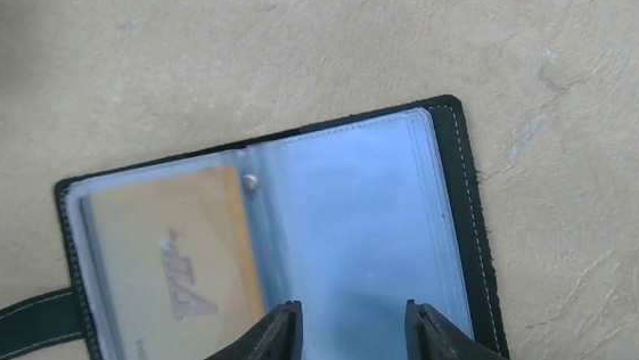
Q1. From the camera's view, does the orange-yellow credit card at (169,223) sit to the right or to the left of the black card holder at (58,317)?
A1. Right.

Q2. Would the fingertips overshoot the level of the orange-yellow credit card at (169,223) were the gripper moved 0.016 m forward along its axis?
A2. No.

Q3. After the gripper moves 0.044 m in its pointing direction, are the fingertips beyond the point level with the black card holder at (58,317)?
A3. Yes.

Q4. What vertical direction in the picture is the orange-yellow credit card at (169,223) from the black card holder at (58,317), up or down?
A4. Up.

